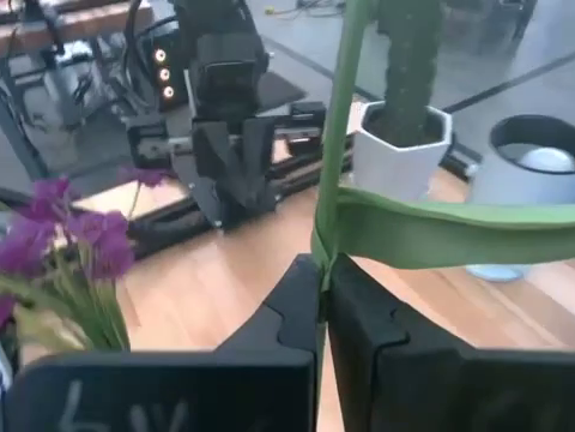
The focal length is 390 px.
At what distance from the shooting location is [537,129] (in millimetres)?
470

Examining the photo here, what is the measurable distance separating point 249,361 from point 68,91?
110.15 inches

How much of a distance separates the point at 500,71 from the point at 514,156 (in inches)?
110.73

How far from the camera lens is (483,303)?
52.6cm

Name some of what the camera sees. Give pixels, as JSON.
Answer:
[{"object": "stem", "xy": [337, 132]}]

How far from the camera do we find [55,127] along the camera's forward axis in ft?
6.870

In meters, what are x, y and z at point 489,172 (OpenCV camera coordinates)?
(0.227, -0.049, 0.443)

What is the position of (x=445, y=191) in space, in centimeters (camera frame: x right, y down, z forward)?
(27.6, -4.3, 68.9)

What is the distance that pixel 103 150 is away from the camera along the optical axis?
1978 millimetres

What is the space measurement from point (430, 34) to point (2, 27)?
1.558 meters

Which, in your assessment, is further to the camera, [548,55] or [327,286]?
[548,55]

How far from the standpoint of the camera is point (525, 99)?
255.6 centimetres

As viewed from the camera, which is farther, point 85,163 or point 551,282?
point 85,163

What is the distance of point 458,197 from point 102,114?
2.185 metres

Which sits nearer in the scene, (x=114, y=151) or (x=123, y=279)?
(x=123, y=279)

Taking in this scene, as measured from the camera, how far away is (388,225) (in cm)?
10.9

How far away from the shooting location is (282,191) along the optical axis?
678 mm

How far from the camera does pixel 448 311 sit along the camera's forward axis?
1.693ft
